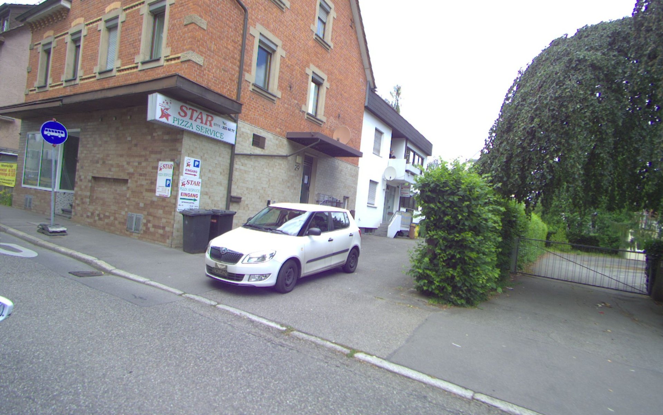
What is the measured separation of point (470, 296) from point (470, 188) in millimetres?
1823

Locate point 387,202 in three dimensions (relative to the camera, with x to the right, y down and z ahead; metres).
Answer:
(3.56, -0.92, 22.30)

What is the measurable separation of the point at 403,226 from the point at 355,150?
928cm

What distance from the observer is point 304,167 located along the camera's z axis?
1357 centimetres

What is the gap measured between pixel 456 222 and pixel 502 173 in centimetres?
183

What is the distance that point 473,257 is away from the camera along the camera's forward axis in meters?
5.67

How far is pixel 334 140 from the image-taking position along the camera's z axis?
12.6m

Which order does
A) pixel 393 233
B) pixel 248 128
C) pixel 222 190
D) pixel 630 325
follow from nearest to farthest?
1. pixel 630 325
2. pixel 222 190
3. pixel 248 128
4. pixel 393 233

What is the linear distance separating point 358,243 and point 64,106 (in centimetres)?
1033

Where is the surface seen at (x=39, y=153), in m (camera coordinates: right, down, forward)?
(-12.47, -2.58, 14.49)

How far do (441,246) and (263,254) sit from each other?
310 centimetres

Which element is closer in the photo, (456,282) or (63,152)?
(456,282)

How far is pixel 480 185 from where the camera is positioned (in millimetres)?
5756

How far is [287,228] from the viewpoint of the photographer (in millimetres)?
7595

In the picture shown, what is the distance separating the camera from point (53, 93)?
515 inches

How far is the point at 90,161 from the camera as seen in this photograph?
11.2m

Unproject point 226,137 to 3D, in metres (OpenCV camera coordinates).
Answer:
(-3.06, -2.18, 9.79)

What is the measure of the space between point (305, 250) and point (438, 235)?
2.42 meters

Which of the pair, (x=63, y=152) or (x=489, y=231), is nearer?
(x=489, y=231)

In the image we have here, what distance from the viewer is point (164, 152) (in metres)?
9.14

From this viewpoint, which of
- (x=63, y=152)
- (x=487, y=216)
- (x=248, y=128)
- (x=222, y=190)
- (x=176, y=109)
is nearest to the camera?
(x=487, y=216)

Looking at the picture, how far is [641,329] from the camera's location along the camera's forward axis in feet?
19.9

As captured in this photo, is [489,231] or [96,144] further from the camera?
[96,144]
